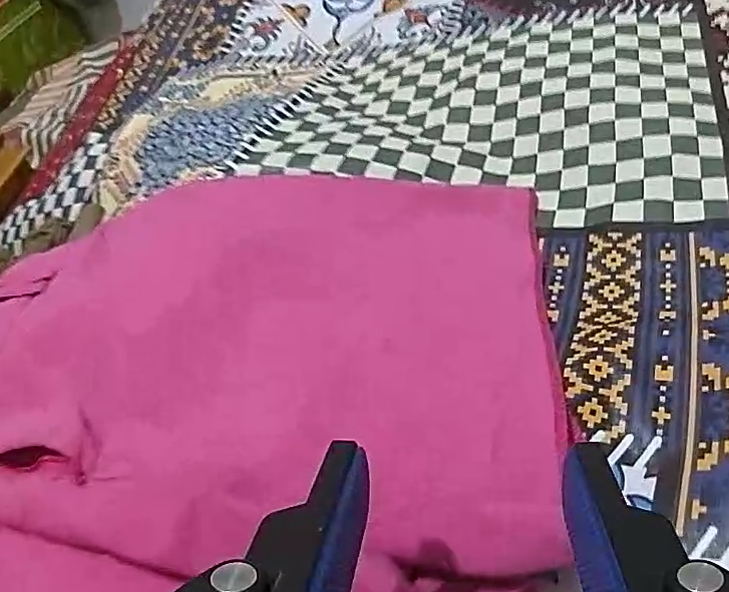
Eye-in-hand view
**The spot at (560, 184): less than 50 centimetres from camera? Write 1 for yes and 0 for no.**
1

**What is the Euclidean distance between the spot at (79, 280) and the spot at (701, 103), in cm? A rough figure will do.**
35 centimetres

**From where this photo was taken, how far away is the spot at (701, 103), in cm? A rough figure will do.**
30 centimetres

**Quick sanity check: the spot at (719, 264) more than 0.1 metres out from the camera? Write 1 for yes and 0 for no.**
1

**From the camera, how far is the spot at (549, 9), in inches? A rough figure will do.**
16 inches

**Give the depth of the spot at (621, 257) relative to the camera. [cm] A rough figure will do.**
26 centimetres

